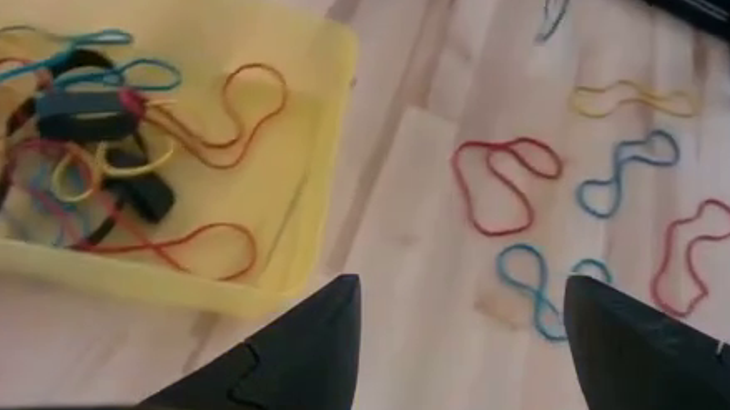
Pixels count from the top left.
Q1. I want to know how far point 371,264 is from the camera.
A1. 0.346 meters

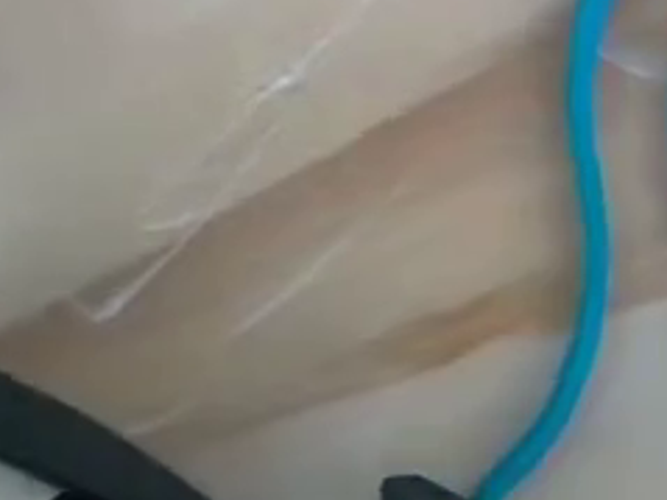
Q2. I want to know how far point 392,459 is from the camera.
A2. 0.105 meters

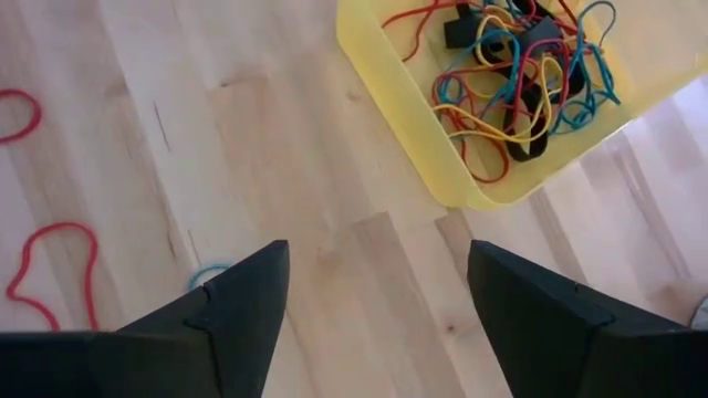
Q3. I want to know how far point 247,189 is from the camera.
A3. 0.239 meters

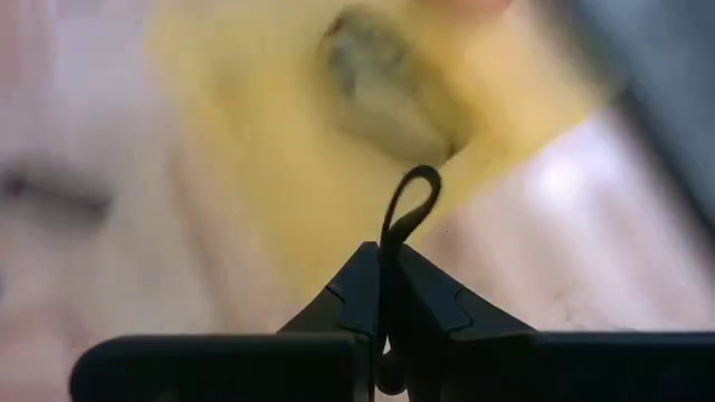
Q4. I want to know how far point 38,307 is from the camera.
A4. 0.203 meters

